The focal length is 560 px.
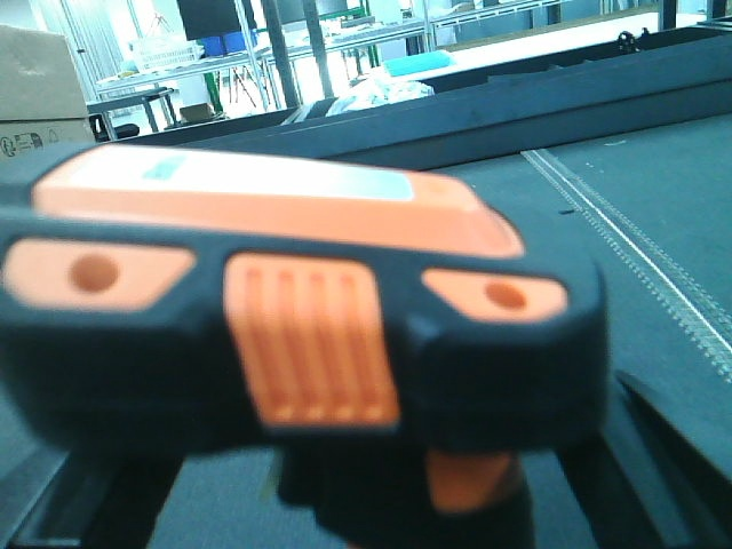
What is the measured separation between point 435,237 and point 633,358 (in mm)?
283

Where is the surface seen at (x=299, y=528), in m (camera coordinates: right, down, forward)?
(-0.029, 0.122, 0.257)

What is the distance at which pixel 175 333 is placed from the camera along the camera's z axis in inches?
2.45

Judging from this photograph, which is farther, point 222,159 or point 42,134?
point 42,134

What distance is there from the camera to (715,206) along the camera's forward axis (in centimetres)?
46.5

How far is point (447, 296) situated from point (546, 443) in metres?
0.038

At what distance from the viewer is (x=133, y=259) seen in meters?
0.067

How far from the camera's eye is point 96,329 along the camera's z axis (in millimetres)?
61

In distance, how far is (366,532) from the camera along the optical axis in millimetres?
92

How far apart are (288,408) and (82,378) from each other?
24 millimetres

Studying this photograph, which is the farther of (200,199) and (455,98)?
(455,98)

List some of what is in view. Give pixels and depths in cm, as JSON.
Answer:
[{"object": "scanner gun", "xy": [299, 332], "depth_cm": 6.5}]

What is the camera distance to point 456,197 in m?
0.090

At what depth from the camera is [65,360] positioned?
0.062m

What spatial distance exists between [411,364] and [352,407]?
11 millimetres

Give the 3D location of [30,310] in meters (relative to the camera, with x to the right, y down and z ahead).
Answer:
(-0.036, 0.006, 0.061)

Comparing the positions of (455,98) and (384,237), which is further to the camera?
(455,98)

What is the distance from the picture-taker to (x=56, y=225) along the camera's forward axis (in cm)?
7.0
